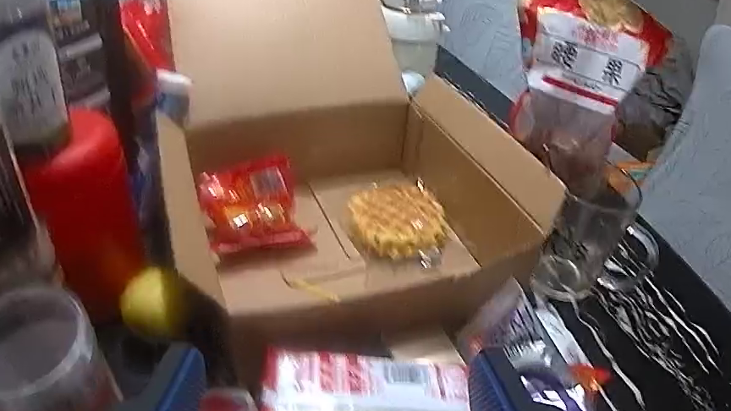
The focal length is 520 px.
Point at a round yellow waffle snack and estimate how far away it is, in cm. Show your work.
Position in the image: (397, 220)
Edge pixels: (350, 225), (445, 217)
Apparent span = √((445 - 350)² + (225 - 217)²) = 95 px
Real span ≈ 8.7 cm
Distance from the camera = focal length × real span / apparent span = 520 × 8.7 / 95 = 47.6 cm
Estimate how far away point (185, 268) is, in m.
0.28
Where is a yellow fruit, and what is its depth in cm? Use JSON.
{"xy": [152, 300], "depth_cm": 35.0}
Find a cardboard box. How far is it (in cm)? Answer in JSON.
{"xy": [274, 6], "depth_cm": 50.8}
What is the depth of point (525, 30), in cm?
49.2
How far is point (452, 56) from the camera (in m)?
0.91
